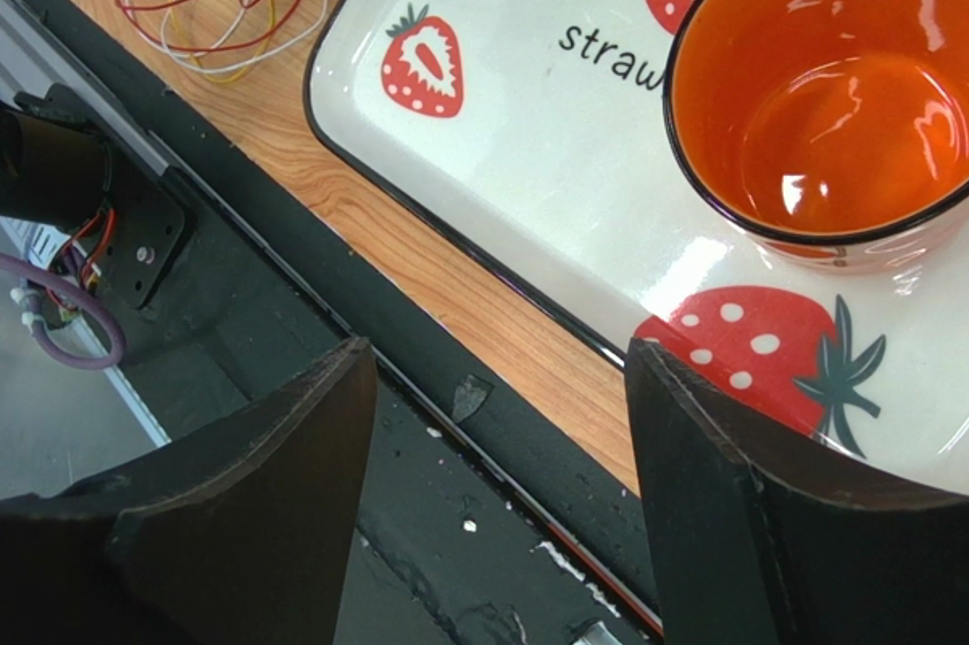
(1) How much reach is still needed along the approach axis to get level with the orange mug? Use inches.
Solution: Roughly 5.1 inches.
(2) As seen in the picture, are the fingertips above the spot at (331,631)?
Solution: Yes.
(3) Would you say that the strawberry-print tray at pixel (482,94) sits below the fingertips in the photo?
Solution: No.
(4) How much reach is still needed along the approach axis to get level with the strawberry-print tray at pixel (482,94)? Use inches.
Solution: Roughly 7.6 inches.
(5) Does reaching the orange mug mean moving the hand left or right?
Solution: For the orange mug, it's right.
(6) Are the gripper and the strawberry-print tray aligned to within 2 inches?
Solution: No.
